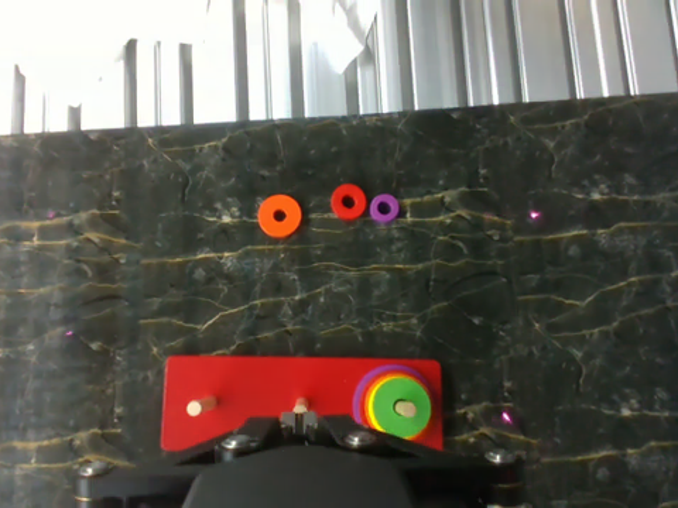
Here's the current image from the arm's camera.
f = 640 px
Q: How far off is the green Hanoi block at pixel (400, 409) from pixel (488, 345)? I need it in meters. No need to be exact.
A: 0.10 m
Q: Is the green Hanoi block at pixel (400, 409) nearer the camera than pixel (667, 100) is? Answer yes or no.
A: yes
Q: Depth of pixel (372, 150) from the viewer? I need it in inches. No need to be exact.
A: 18 in
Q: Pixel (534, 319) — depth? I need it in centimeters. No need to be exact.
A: 44 cm
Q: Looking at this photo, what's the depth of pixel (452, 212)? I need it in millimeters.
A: 450 mm
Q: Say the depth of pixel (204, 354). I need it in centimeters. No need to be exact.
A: 43 cm
